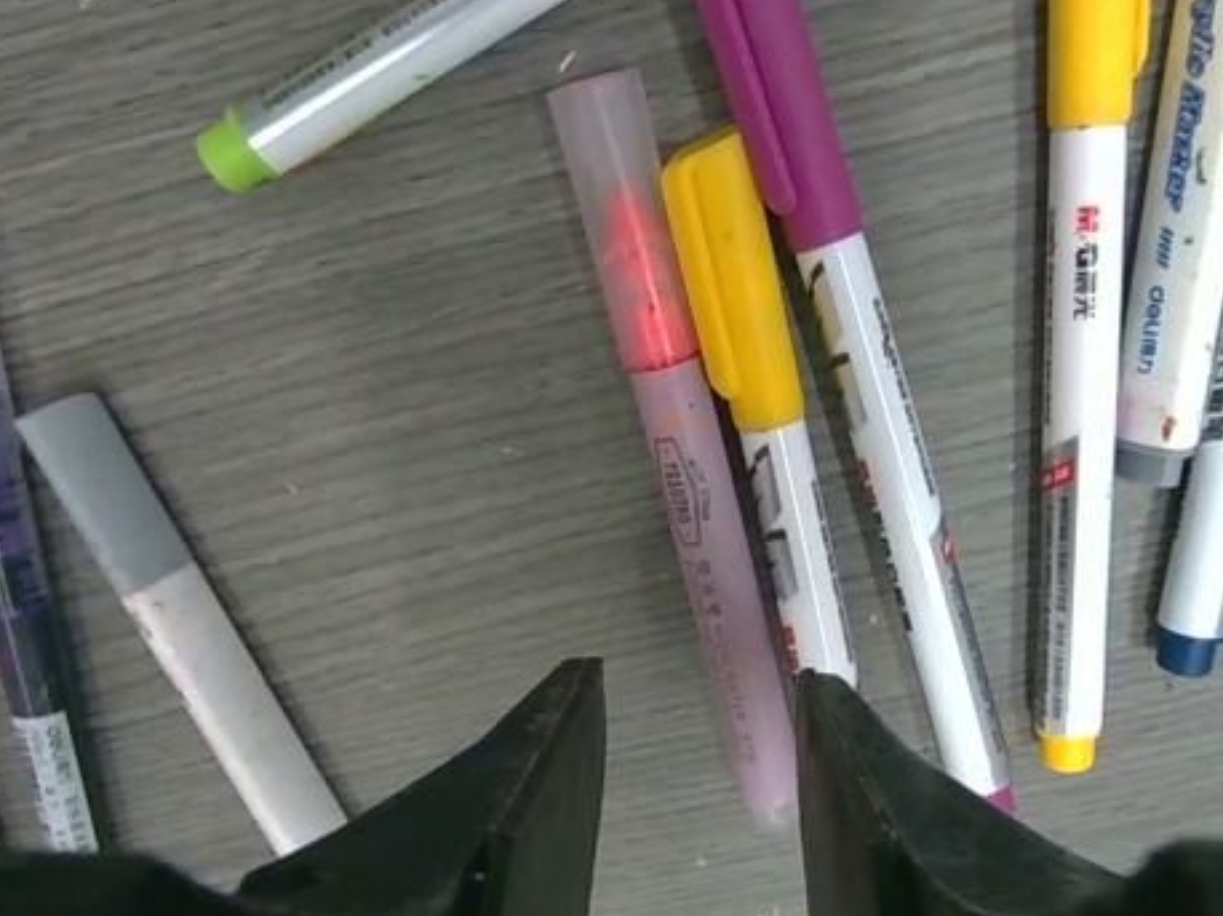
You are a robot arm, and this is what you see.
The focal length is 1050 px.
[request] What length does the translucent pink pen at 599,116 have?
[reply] It measures roughly 4.7 in.
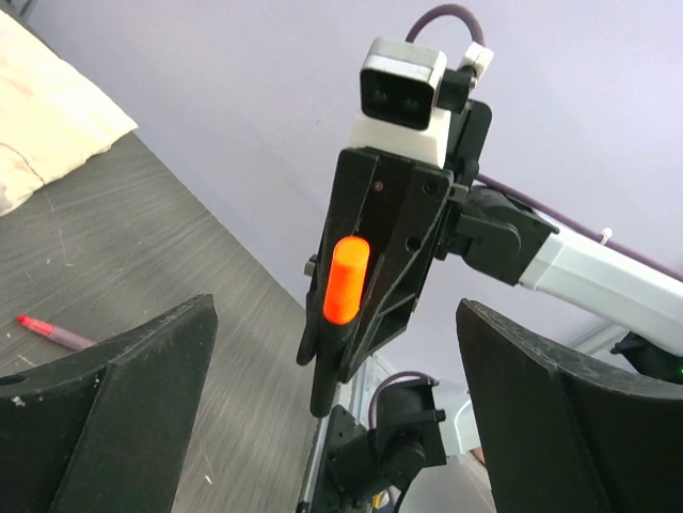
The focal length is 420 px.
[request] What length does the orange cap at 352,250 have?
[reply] It measures roughly 1.6 in.
